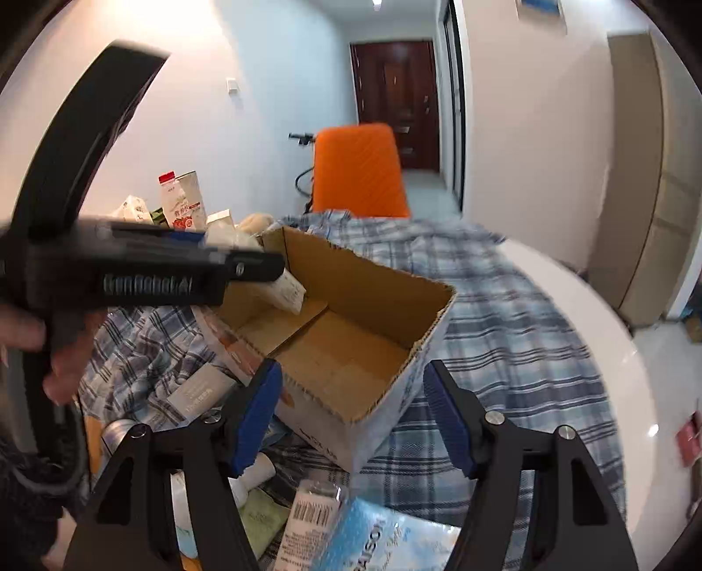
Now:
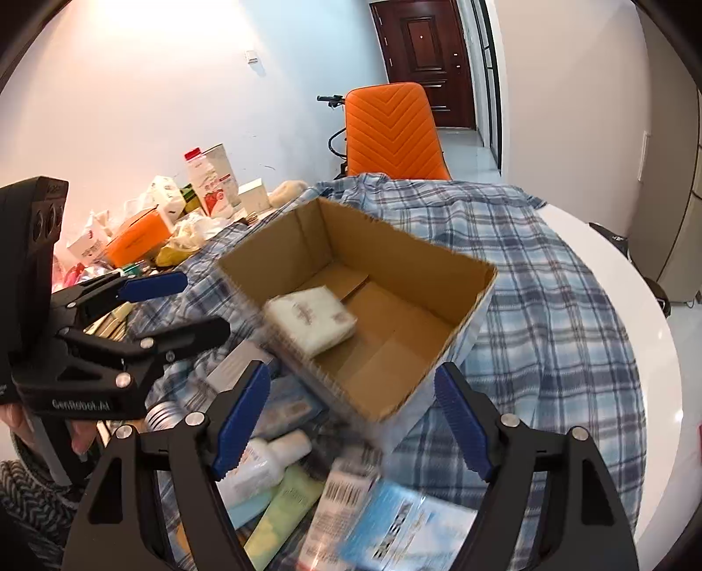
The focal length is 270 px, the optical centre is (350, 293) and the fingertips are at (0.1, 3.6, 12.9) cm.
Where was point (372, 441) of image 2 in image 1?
[338, 460]
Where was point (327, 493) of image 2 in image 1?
[294, 514]
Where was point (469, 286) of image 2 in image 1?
[428, 308]
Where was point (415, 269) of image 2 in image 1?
[375, 295]
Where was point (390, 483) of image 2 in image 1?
[360, 501]
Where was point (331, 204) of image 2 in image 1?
[297, 232]
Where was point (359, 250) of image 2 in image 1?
[320, 279]
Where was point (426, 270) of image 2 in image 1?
[387, 295]
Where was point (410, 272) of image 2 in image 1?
[371, 298]
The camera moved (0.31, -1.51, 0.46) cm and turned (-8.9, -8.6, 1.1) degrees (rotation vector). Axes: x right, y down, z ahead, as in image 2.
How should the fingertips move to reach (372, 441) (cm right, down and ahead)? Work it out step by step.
In image 1: (338, 460)
Lens distortion: too large to triangulate
Depth by eye ≈ 17.1 cm
Right of the camera ≈ 1.6 cm
Down from the camera ≈ 10.5 cm
From the fingertips = (right, down, depth) - fingertips = (1.6, 10.5, 17.1) - (0.1, 3.6, 12.9) = (1.5, 6.9, 4.2) cm
Would closing now pinch that exact spot? no
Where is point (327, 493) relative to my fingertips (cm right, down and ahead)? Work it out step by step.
In image 1: (294, 514)
Lens distortion: too large to triangulate
Depth by eye ≈ 14.0 cm
Right of the camera ≈ -1.5 cm
Down from the camera ≈ 13.0 cm
From the fingertips = (right, down, depth) - fingertips = (-1.5, 13.0, 14.0) - (0.1, 3.6, 12.9) = (-1.6, 9.4, 1.1) cm
Would closing now pinch that exact spot? no
